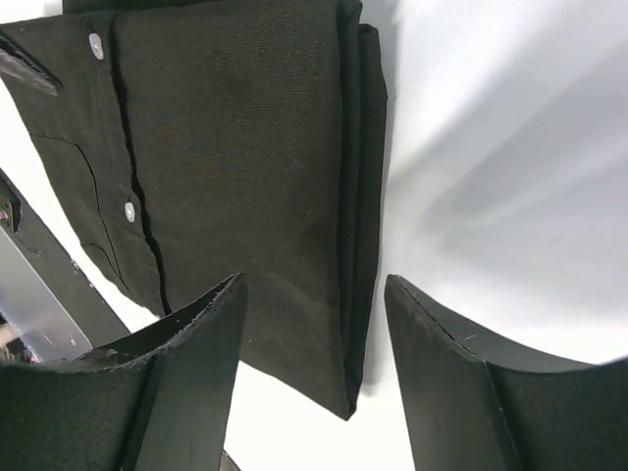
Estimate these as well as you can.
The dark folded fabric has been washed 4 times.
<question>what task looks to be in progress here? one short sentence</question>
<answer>A dark garment is being folded on a white surface.</answer>
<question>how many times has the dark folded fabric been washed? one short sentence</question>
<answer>It has been washed 4 times.</answer>
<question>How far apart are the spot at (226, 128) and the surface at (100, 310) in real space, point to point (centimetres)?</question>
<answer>36.5 cm</answer>
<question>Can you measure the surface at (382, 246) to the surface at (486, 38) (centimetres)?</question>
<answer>9.3 cm</answer>
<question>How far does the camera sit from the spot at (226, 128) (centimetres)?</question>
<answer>17.0 cm</answer>
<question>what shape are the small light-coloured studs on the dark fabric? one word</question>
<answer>round</answer>
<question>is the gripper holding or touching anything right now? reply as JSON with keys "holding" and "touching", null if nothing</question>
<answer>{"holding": null, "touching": null}</answer>
